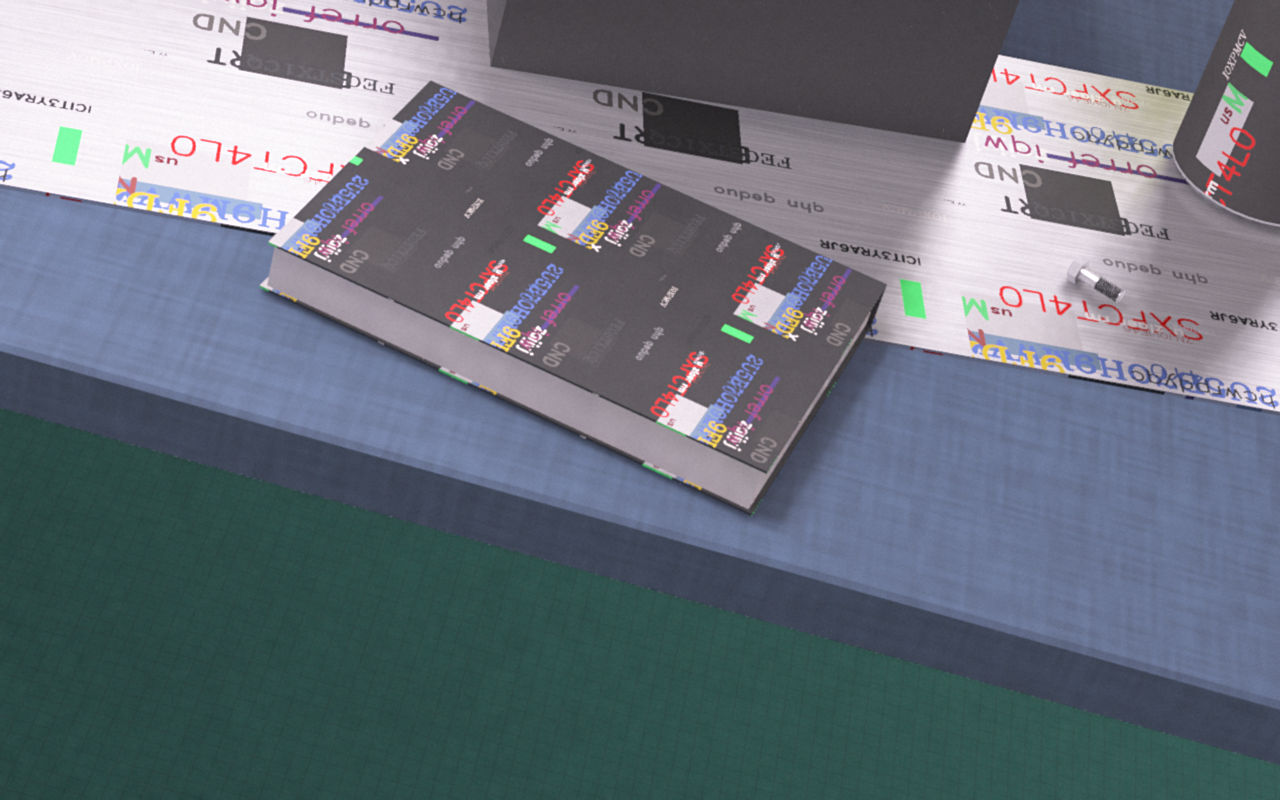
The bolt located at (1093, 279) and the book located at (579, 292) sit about 227 millimetres from each other.
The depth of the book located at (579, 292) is 1013 millimetres.
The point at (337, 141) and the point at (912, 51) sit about 239 millimetres from each other.
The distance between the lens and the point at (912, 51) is 1157 millimetres.
